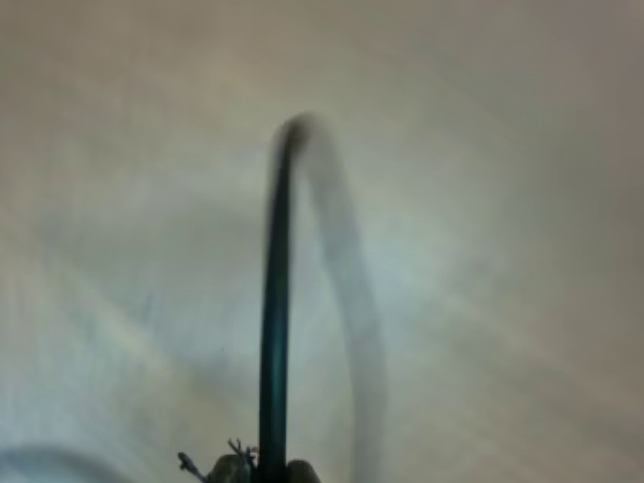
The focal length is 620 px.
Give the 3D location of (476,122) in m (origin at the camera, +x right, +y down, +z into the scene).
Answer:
(0.071, -0.055, 0.292)

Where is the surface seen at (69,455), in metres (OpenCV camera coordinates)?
(-0.107, 0.091, 0.250)

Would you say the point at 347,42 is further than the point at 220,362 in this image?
Yes

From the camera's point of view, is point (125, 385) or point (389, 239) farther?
point (389, 239)

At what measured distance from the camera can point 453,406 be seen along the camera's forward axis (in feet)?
0.919

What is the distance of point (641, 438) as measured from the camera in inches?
11.60

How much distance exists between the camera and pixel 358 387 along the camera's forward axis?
0.896 feet

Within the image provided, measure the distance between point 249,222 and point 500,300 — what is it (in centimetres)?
12.1

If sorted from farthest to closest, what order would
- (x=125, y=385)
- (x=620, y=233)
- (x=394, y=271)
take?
(x=620, y=233)
(x=394, y=271)
(x=125, y=385)

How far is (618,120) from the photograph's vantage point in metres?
0.304

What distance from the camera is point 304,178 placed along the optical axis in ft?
0.904

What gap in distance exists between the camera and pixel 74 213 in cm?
25.7

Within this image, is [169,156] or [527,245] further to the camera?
[527,245]

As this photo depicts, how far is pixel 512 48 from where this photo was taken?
0.297 meters

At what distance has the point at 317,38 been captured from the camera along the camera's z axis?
0.923ft

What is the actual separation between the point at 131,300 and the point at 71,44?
11.4cm

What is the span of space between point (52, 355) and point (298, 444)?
0.370 feet

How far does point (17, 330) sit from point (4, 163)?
0.071m

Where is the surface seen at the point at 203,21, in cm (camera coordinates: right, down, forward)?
(-5.3, -9.7, 27.3)

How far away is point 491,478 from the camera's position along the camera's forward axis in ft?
0.921

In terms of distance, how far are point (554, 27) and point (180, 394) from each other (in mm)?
242

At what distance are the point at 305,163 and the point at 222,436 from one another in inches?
4.93

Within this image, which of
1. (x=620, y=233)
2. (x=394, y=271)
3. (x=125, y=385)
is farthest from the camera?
(x=620, y=233)
